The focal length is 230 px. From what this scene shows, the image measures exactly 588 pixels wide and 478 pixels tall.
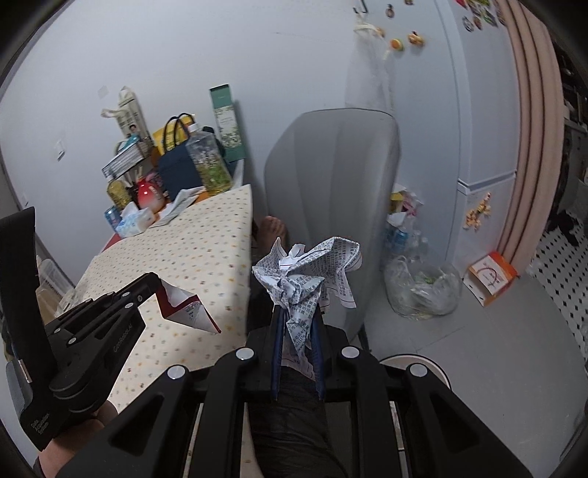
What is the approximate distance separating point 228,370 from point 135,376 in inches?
11.80

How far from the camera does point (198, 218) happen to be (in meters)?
0.544

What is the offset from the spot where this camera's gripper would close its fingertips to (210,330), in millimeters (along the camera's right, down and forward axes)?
(-91, 48, 92)

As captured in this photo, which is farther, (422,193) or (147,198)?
(422,193)

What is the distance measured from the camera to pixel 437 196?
806 mm

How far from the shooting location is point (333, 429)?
640 millimetres

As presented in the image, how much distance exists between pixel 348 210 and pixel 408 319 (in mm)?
714

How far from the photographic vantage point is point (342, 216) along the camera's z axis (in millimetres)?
538

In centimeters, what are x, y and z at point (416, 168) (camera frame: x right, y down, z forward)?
(56.7, -38.8, 88.2)

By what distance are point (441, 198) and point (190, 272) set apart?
0.944 m

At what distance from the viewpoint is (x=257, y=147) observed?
973 millimetres

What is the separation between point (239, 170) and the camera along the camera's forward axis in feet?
2.591

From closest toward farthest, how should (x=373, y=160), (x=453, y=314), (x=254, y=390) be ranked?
1. (x=254, y=390)
2. (x=373, y=160)
3. (x=453, y=314)

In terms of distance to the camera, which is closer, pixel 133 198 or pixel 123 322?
pixel 123 322

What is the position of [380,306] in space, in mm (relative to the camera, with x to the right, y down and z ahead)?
(422, 262, 1020)

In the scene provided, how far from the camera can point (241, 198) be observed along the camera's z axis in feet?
1.884

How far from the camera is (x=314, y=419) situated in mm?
298

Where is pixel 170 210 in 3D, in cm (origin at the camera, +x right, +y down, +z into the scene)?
(-41.3, -14.1, 67.0)

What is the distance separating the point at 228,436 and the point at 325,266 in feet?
0.328

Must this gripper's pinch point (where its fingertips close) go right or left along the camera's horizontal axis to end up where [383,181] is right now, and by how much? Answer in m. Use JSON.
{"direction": "right", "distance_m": 0.149}

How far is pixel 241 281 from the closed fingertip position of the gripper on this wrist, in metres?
0.243

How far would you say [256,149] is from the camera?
977 mm

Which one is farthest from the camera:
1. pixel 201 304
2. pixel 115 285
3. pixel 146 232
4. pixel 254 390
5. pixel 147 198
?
pixel 147 198

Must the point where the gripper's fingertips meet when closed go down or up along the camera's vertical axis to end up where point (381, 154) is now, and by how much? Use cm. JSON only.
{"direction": "up", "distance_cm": 20.5}

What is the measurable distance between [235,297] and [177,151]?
58.8 centimetres

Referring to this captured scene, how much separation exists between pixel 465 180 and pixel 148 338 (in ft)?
3.233

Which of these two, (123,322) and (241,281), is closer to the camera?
(123,322)
